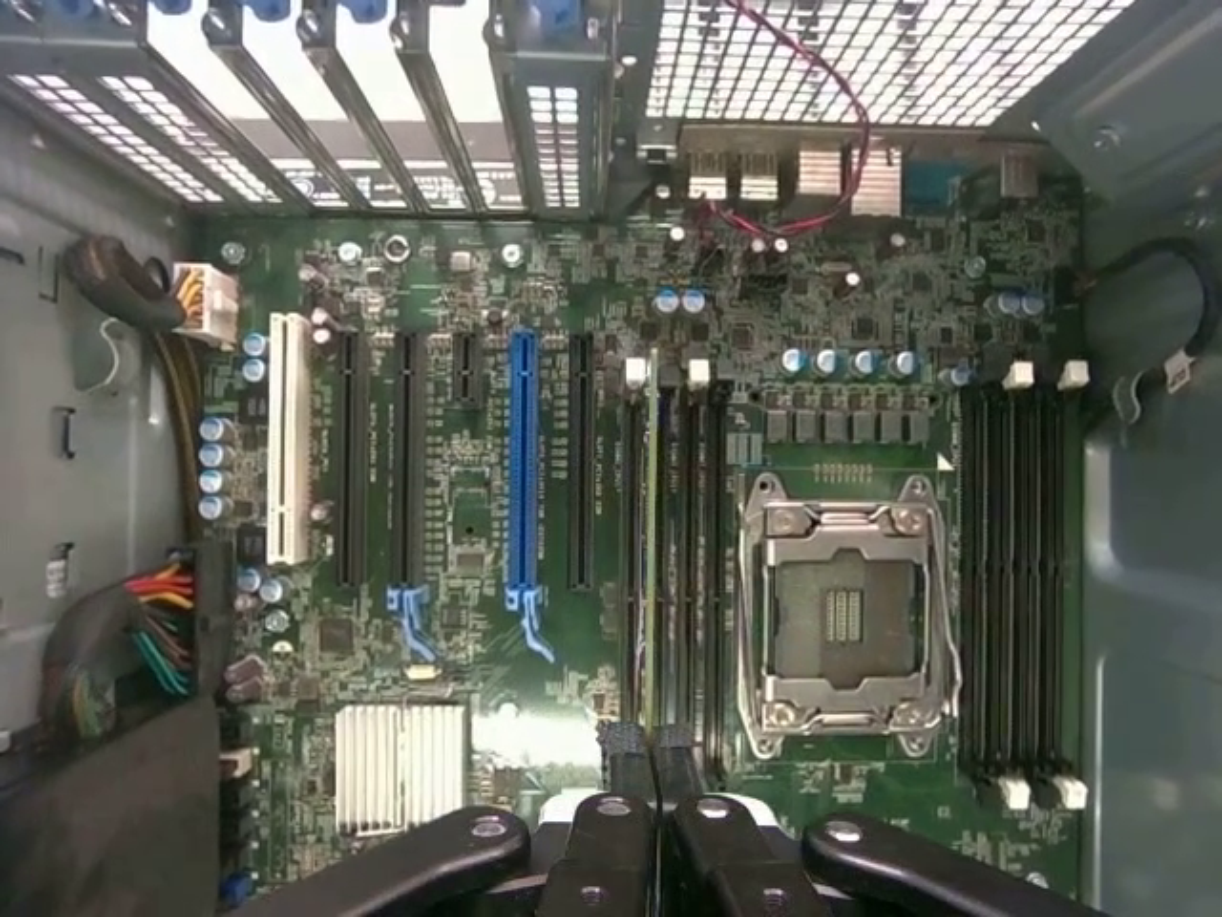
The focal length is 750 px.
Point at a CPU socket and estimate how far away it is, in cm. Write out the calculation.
Pixel: (842, 616)
Endpoints: (845, 502), (848, 735)
Apparent size = sqrt((848 - 845)**2 + (735 - 502)**2) = 233 px
Actual size ~ 8.4 cm
Distance = focal length * actual size / apparent size = 750 * 8.4 / 233 = 27.0 cm
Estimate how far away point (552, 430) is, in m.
0.273
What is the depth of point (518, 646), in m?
0.272
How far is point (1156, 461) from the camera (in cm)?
24.9
